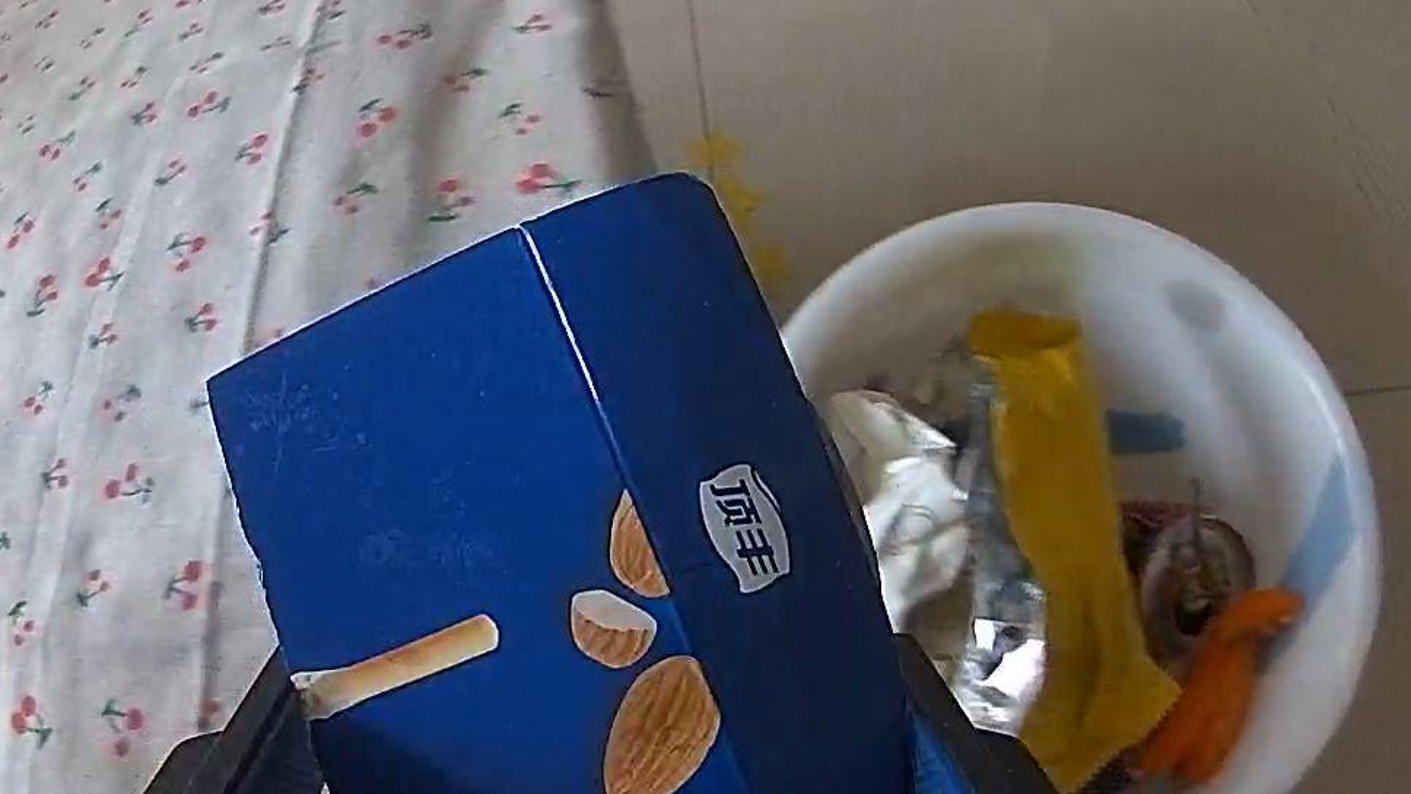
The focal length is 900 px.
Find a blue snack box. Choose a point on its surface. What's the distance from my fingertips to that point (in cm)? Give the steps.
Where the fingertips would meet: pixel (609, 665), depth ~ 12.9 cm
Blue snack box: pixel (559, 539), depth ~ 9.3 cm
Forward = object depth - fingertip depth = 9.3 - 12.9 = -3.6 cm
Right of the fingertips ~ -0.5 cm
Down from the fingertips ~ -2.4 cm
Straight-line distance = sqrt(forward**2 + right**2 + down**2) = sqrt((-3.6)**2 + (-0.5)**2 + (-2.4)**2) = 4.4 cm
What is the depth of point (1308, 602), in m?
0.197
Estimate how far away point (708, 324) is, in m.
0.101
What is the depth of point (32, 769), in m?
0.200
